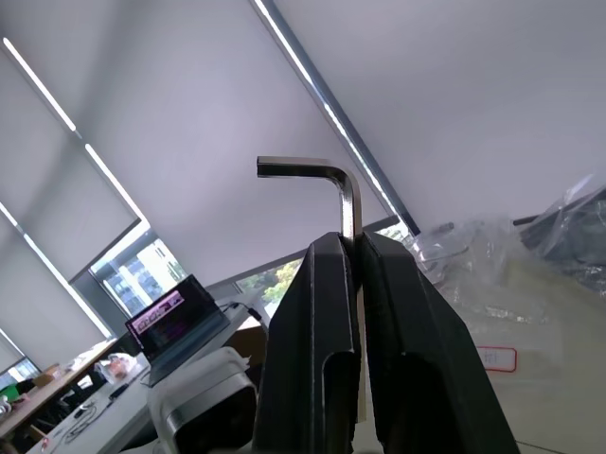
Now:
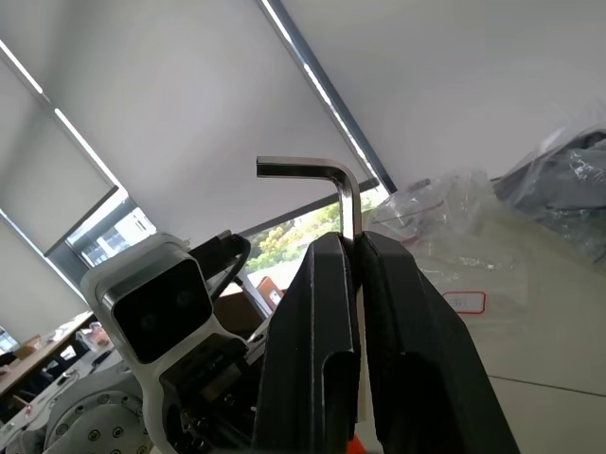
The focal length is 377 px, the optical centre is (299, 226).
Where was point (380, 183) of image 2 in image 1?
[400, 221]
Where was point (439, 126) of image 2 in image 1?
[461, 167]
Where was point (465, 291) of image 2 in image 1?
[495, 347]
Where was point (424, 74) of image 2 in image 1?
[445, 117]
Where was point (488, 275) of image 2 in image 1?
[518, 329]
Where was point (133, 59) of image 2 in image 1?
[161, 100]
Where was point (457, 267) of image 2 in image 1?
[485, 318]
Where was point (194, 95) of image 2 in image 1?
[218, 134]
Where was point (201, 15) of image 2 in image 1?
[227, 61]
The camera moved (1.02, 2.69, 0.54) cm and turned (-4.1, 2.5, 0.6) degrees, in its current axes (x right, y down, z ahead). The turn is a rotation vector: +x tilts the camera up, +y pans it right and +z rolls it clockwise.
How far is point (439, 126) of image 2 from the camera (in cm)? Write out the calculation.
Match in image 1: (461, 167)
Lens distortion: small
Corrected for the turn = (461, 167) rotated by (4.1, -2.5, -0.6) degrees = (443, 139)
Shift in y = 139 - 126 = 13 px
Pixels from centre = 139 - 226 = -87 px
Depth = (focal length * move down - pixels from centre * move ahead) / shift = (377 * 2.69 - (-87) * 0.54) / 13 = (1014.13 - (-46.98)) / 13 = 1061.11 / 13 = 81.6 cm
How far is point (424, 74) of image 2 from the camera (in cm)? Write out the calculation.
Match in image 1: (445, 117)
Lens distortion: small
Corrected for the turn = (445, 117) rotated by (4.1, -2.5, -0.6) degrees = (428, 88)
Shift in y = 88 - 74 = 14 px
Pixels from centre = 88 - 226 = -138 px
Depth = (focal length * move down - pixels from centre * move ahead) / shift = (377 * 2.69 - (-138) * 0.54) / 14 = (1014.13 - (-74.52)) / 14 = 1088.65 / 14 = 77.8 cm
